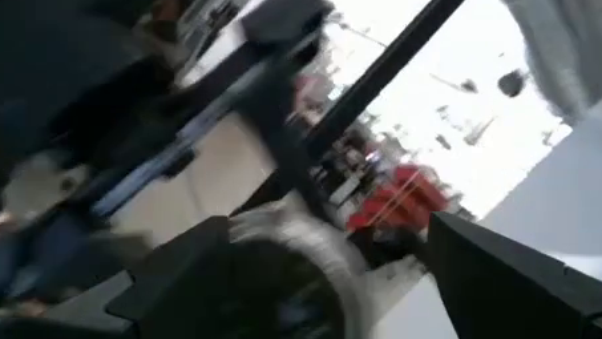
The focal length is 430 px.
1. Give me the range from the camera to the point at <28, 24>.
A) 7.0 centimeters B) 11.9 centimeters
B
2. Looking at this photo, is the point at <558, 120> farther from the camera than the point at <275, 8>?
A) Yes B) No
A
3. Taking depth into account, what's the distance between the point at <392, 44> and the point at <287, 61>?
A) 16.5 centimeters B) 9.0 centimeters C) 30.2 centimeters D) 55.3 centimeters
D
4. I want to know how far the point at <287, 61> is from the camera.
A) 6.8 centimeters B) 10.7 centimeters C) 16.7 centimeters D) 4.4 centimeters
C
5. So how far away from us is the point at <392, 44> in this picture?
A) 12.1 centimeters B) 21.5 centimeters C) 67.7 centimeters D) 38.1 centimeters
C
